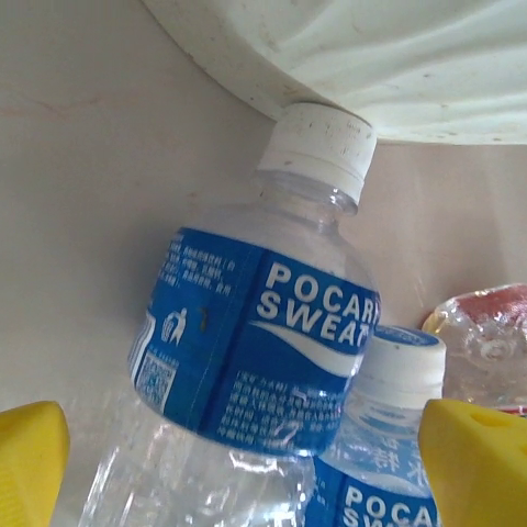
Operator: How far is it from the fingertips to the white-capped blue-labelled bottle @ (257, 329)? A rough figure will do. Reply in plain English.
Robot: About 2 centimeters straight-line.
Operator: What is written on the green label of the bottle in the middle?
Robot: The label is blue; it says Pocari Sweat.
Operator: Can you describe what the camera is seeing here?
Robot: Two clear plastic Pocari Sweat bottles lie close together on a pale surface, with part of a clear plastic item with some red on it at the right. A large off-white object with a curved edge fills the top right. Yellow gripper fingers show at the lower left and right edges.
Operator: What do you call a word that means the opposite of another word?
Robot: An antonym.
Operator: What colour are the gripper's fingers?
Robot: The gripper's fingers are yellow.
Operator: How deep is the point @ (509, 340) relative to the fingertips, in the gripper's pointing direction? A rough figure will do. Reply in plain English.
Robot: Something like 7 centimeters.
